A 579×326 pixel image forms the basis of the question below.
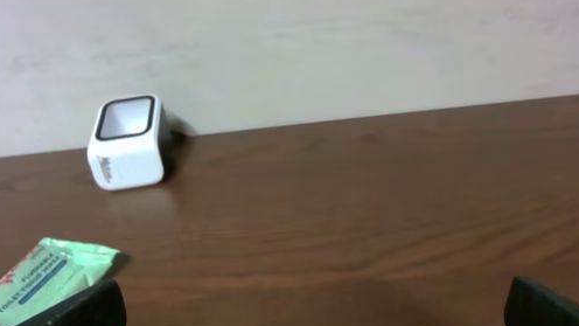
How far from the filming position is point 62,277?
1.070 ft

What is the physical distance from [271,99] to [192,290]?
33.7 cm

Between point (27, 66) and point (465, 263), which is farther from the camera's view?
point (27, 66)

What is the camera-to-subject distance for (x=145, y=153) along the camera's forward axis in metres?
0.476

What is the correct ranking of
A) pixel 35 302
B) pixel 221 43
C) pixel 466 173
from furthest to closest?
1. pixel 221 43
2. pixel 466 173
3. pixel 35 302

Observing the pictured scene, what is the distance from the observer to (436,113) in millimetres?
568

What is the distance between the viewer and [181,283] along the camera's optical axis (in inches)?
13.28

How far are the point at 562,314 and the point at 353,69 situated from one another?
1.710 ft

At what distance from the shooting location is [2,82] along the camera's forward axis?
0.592 m

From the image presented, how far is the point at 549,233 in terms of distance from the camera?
12.57 inches

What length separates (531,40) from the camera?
1.747 ft

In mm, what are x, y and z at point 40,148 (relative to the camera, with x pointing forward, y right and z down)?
(642, -408, -23)

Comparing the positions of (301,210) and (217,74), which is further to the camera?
(217,74)

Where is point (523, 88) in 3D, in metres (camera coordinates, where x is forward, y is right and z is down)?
(0.565, 0.361, -0.115)

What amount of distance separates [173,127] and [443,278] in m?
0.470

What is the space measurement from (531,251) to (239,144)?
40.0 centimetres

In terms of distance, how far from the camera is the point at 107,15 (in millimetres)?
542

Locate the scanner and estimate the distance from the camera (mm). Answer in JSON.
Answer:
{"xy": [127, 143], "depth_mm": 476}
